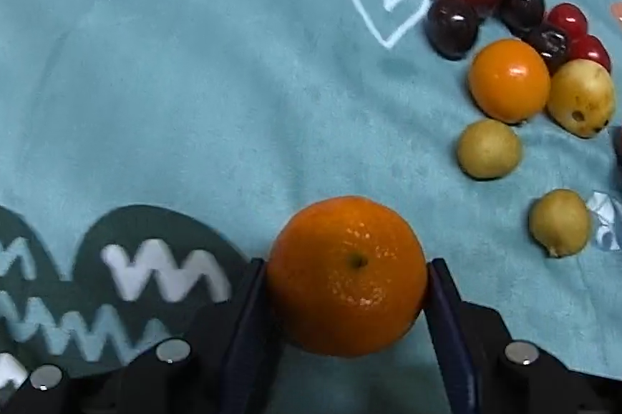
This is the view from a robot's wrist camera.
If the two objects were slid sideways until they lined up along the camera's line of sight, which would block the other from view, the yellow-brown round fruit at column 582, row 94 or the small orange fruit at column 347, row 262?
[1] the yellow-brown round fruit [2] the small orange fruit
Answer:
2
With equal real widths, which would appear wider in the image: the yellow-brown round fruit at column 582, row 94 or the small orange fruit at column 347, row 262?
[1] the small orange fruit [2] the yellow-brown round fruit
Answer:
1
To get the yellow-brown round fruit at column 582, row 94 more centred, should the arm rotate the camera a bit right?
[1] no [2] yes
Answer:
2
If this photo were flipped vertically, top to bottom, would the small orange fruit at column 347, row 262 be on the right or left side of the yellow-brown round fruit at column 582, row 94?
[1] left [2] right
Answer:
1
